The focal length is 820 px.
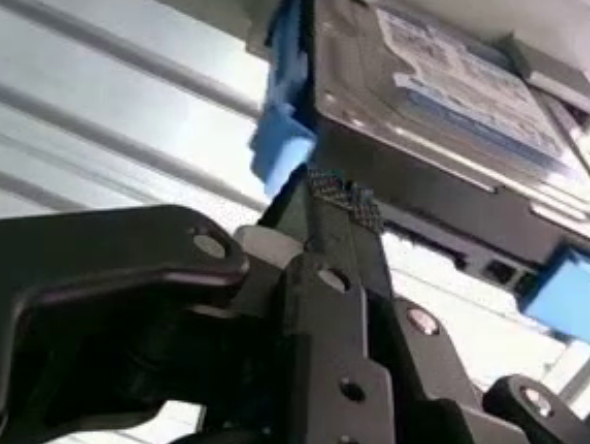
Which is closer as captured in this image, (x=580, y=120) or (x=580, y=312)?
(x=580, y=312)

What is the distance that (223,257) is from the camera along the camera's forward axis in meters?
0.120

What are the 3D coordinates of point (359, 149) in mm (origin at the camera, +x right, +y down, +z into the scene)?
(14, -16, 182)

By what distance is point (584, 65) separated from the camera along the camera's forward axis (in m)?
0.325

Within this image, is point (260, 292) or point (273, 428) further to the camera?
point (260, 292)

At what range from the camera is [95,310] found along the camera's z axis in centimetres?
9.9

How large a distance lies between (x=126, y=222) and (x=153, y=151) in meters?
0.246

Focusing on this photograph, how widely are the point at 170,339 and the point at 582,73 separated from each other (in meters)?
0.259

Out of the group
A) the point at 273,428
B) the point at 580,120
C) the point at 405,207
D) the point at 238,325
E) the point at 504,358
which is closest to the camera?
the point at 273,428

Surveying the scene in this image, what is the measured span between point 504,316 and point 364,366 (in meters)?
0.309

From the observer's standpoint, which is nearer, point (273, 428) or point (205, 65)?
point (273, 428)

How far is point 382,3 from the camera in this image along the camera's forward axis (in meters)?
0.297

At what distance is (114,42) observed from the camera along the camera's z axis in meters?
0.332

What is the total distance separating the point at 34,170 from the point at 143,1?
0.092 meters

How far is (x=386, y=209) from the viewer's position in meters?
0.189

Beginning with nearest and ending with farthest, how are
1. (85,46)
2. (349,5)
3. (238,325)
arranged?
(238,325) < (349,5) < (85,46)

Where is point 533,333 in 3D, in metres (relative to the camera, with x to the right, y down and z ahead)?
(0.116, 0.055, 0.401)

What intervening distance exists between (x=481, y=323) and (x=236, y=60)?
0.571 ft

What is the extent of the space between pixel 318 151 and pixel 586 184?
0.084 metres

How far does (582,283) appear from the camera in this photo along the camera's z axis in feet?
0.635

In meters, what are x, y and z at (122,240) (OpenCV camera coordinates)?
(-0.023, 0.003, 0.109)

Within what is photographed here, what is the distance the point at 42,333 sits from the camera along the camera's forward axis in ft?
0.304

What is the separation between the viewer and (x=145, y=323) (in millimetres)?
110
